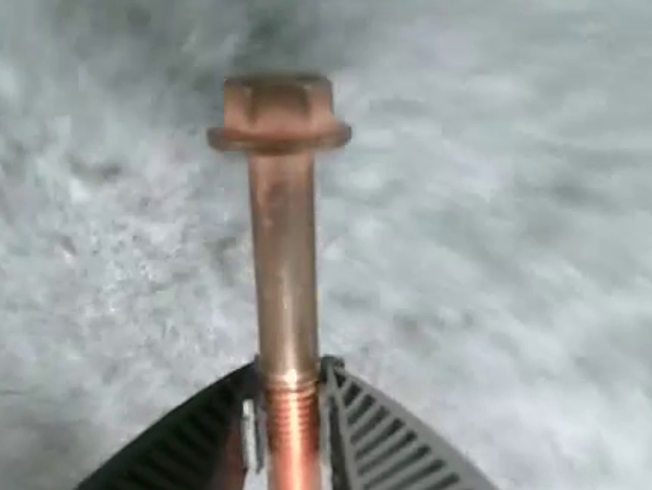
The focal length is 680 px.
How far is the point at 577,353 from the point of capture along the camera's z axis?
17.0cm

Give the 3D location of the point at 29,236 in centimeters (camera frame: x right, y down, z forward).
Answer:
(-7.0, -0.2, 15.9)

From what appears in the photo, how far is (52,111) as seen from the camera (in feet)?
0.483

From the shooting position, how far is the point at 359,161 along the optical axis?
151 millimetres

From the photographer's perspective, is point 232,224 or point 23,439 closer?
point 232,224

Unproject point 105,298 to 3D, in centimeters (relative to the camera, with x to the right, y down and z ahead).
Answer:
(-5.5, 1.3, 16.6)

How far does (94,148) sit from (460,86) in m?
0.080

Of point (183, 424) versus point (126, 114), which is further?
point (126, 114)

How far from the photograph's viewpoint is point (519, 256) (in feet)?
0.525

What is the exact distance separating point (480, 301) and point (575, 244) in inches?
0.98

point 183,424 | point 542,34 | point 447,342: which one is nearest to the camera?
point 183,424

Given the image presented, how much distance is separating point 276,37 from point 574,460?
0.133 m

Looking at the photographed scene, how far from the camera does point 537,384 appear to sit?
0.174m

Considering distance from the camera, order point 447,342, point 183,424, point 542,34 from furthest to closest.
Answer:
point 447,342 → point 542,34 → point 183,424

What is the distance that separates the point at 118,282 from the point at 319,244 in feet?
0.164

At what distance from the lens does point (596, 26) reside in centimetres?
14.0

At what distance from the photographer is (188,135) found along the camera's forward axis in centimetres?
14.9

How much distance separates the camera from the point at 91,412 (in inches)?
7.08

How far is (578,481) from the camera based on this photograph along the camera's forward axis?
187 mm

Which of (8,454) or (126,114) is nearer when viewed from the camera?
(126,114)

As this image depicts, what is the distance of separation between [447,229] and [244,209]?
0.153 feet

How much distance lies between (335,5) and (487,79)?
35 millimetres

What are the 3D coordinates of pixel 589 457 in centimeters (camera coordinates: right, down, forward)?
(7.0, 5.7, 18.3)
